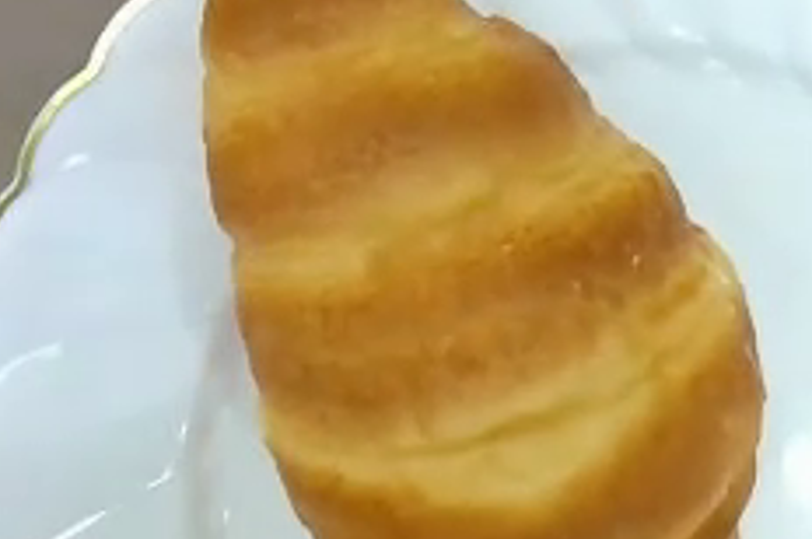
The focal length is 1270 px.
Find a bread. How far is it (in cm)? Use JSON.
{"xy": [498, 334], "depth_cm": 15.5}
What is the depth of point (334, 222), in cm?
15.7
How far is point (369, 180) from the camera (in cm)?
15.5
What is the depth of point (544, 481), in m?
0.16
